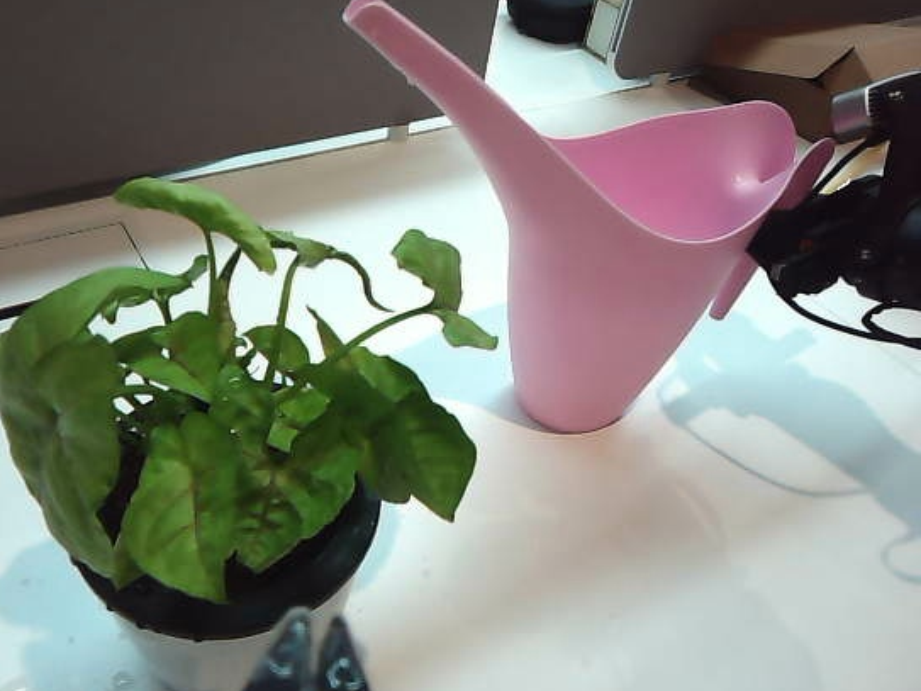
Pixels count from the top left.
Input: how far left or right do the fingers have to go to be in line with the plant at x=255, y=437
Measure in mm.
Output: 38mm left
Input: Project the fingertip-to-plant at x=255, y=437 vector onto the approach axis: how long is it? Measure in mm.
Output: 145mm
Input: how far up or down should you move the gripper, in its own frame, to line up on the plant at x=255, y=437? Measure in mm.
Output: 76mm down
